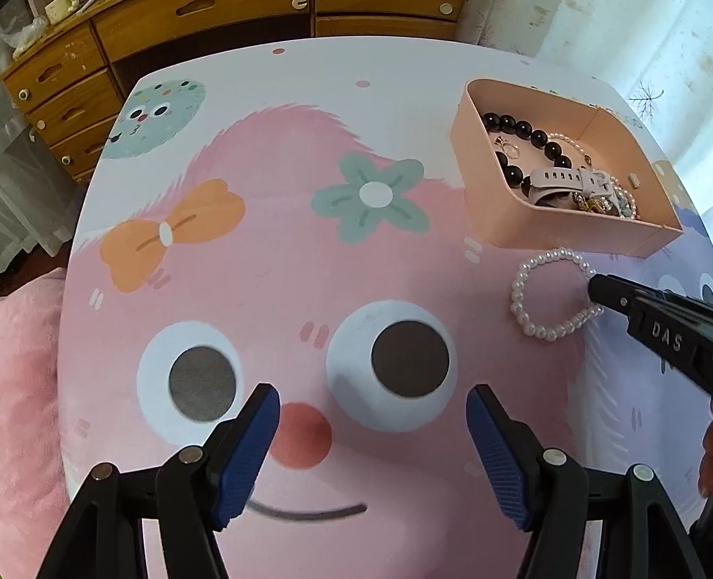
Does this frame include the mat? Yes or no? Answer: Yes.
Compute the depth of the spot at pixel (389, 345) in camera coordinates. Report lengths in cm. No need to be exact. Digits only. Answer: 17
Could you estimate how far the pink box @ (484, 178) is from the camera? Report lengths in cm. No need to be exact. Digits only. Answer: 18
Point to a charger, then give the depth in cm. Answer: Not found.
